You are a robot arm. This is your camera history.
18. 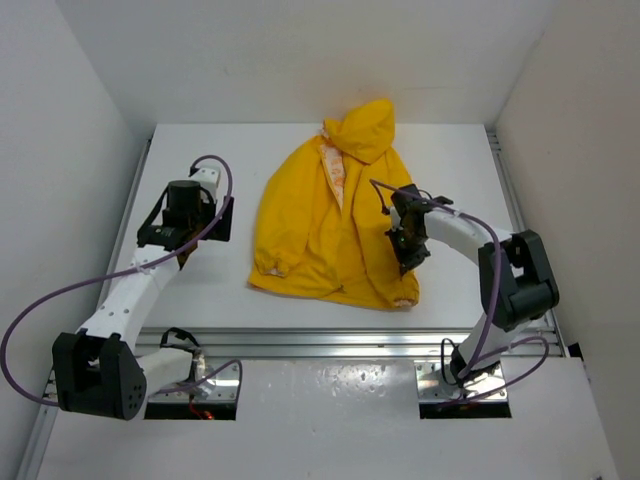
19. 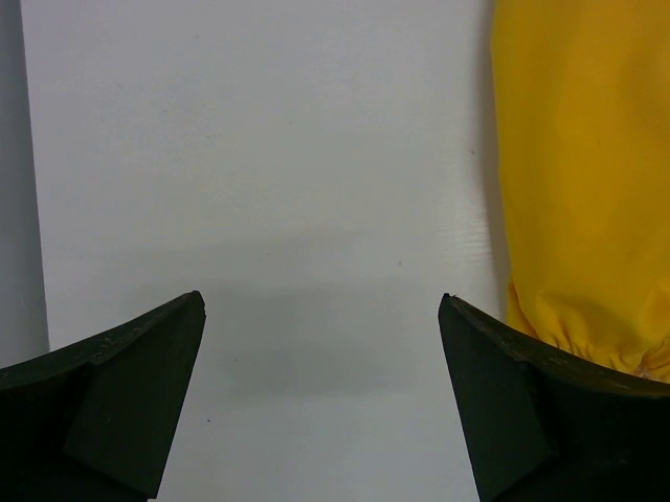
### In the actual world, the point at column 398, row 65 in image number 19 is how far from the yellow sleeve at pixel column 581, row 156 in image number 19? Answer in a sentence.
Between the point at column 398, row 65 in image number 19 and the yellow sleeve at pixel column 581, row 156 in image number 19, the distance is 5.6 in.

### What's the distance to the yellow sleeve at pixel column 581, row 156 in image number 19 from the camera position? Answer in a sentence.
The depth of the yellow sleeve at pixel column 581, row 156 in image number 19 is 8.9 in.

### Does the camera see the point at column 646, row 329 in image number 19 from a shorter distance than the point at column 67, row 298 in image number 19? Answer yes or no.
Yes

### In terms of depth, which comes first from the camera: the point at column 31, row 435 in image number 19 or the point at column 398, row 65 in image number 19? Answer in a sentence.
Checking the point at column 31, row 435 in image number 19 against the point at column 398, row 65 in image number 19, the one with less depth is the point at column 31, row 435 in image number 19.

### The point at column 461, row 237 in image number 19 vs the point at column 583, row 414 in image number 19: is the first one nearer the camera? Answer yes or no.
No

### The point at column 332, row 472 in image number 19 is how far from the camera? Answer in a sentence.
The depth of the point at column 332, row 472 in image number 19 is 12.1 in.

